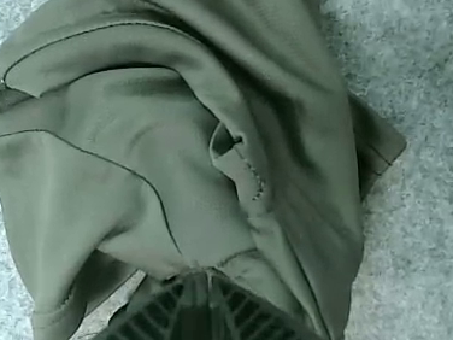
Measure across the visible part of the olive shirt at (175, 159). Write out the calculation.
Physical span ≈ 16.4 cm
Endpoints: (2, 208), (364, 106)
Span in the image = √((364 - 2)² + (208 - 106)²) = 376 px
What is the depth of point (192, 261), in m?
0.18
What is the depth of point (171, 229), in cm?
18.6
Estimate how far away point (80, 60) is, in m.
0.20
